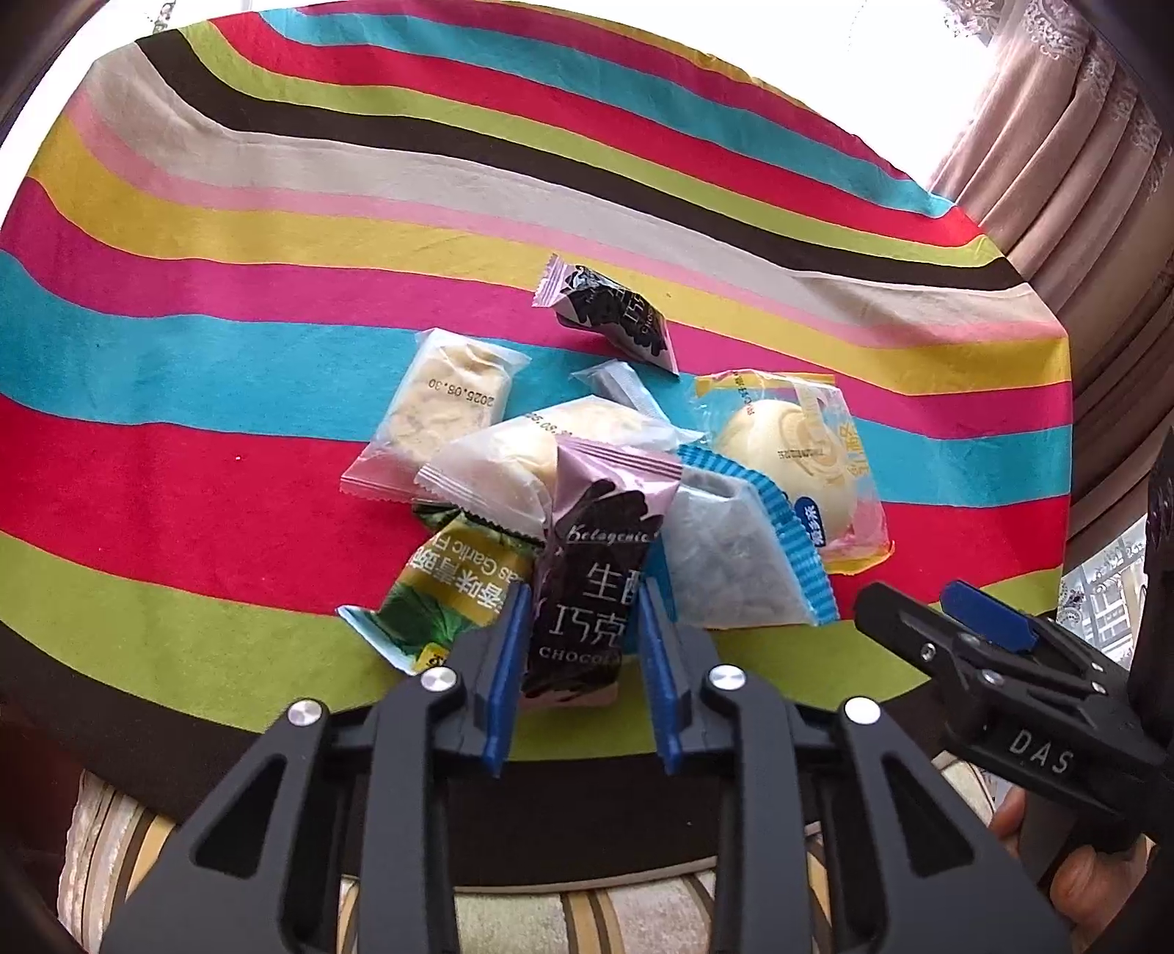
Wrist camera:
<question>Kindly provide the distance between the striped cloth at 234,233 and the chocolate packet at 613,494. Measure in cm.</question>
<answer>27.5 cm.</answer>
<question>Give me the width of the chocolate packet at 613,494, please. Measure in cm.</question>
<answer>2.7 cm.</answer>
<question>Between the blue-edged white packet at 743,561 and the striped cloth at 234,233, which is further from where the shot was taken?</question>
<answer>The striped cloth.</answer>
